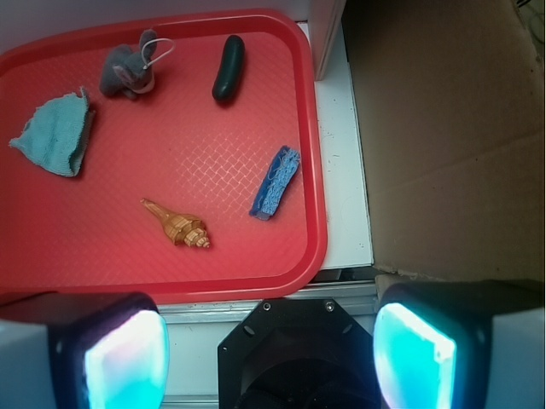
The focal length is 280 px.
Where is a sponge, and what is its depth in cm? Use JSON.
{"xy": [276, 181], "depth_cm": 29.7}
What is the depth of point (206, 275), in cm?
30.1
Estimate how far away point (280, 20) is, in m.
0.305
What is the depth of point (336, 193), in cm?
31.2
